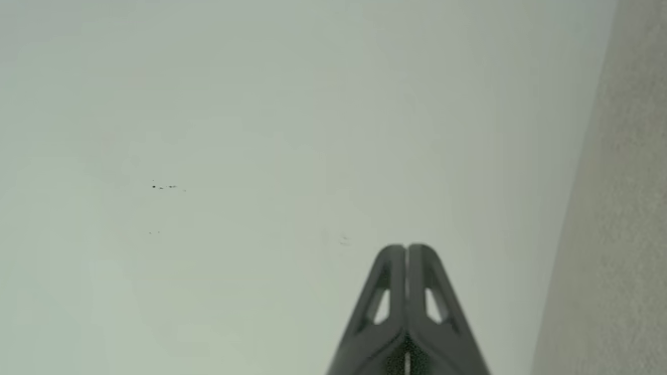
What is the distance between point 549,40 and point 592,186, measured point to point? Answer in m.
Approximately 0.238 m
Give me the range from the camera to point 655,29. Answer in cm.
Approximately 26.0 cm
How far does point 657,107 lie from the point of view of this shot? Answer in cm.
Approximately 24.9 cm
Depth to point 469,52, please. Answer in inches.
Approximately 21.2 in
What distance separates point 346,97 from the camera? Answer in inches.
Approximately 22.5 in
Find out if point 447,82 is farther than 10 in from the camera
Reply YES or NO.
YES
